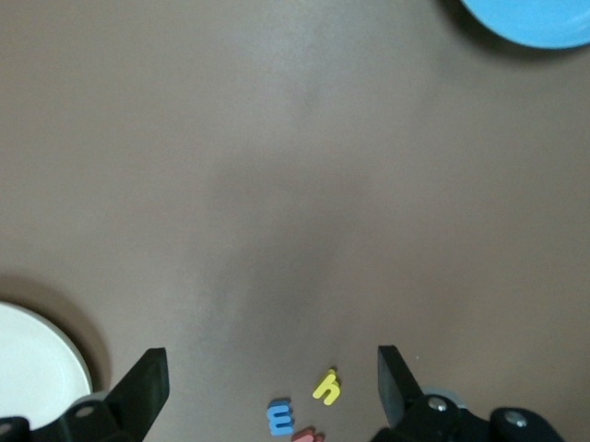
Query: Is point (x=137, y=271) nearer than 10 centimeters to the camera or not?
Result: No
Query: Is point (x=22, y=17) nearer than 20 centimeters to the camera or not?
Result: No
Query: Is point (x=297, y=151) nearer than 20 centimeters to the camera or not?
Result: No
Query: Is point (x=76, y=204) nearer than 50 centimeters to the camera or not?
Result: Yes
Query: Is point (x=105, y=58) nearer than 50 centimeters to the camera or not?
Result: Yes
